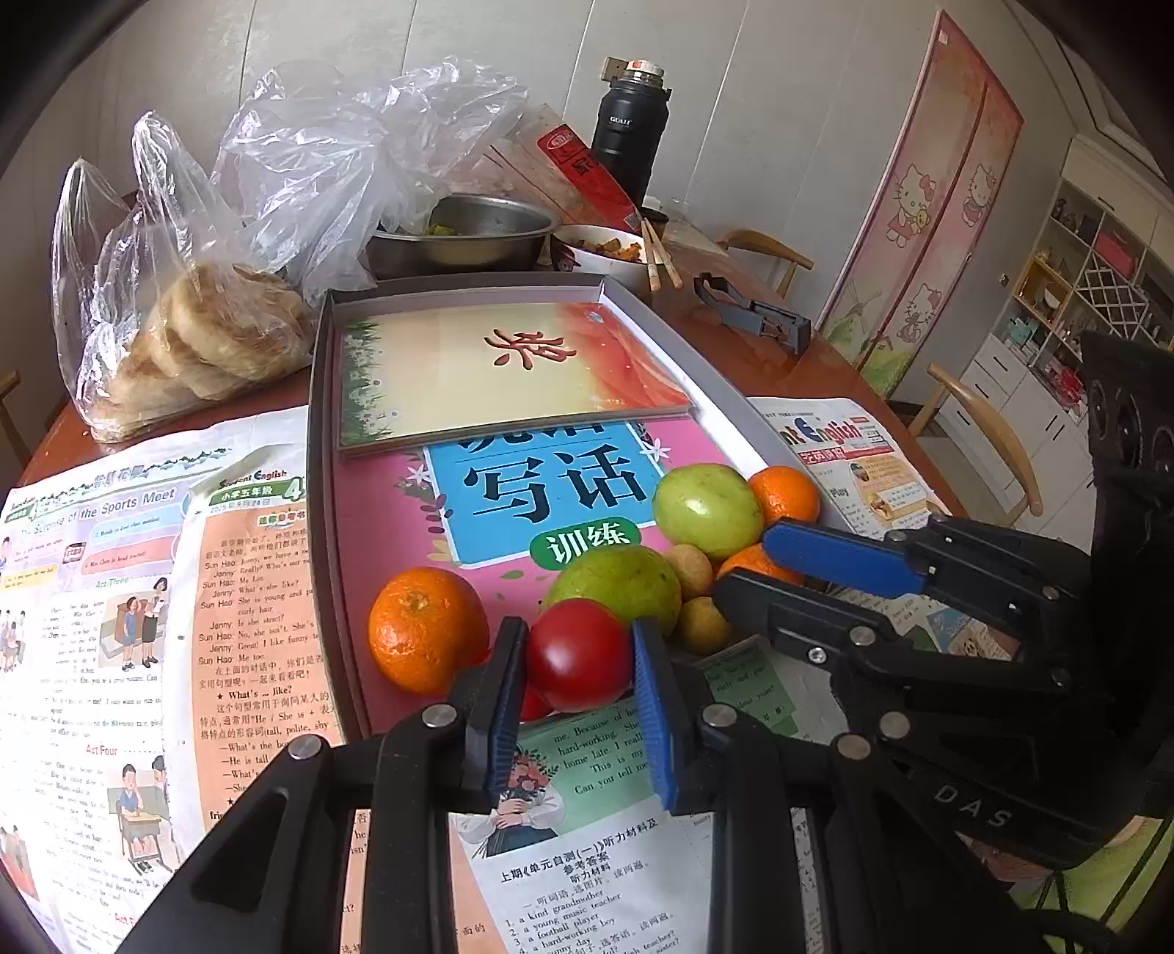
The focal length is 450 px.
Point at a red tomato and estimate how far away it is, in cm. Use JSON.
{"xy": [577, 647], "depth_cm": 10.7}
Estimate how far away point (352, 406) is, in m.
0.210
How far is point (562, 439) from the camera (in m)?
0.235
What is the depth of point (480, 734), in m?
0.074
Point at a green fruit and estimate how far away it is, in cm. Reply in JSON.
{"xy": [703, 505], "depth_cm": 17.8}
